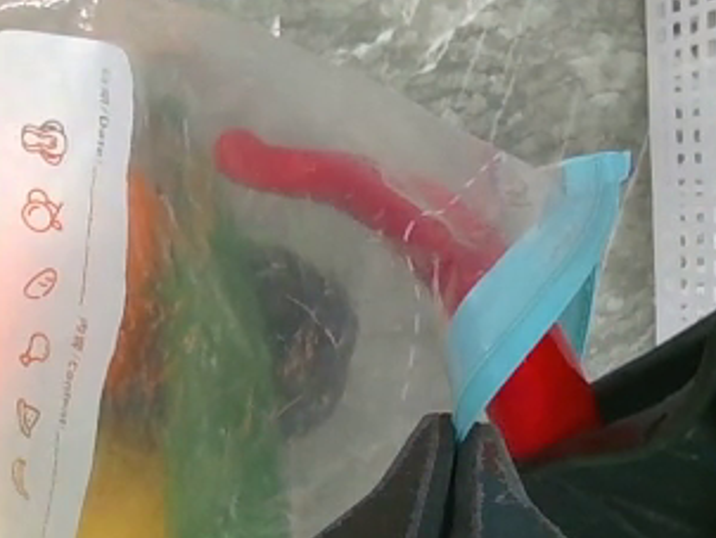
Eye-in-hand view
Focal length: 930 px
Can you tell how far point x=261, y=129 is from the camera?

334 mm

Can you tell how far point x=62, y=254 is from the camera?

211 mm

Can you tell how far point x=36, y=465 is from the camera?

217 mm

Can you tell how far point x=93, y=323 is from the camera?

215 mm

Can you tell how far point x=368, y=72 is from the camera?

350 mm

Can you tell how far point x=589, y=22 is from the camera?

389 mm

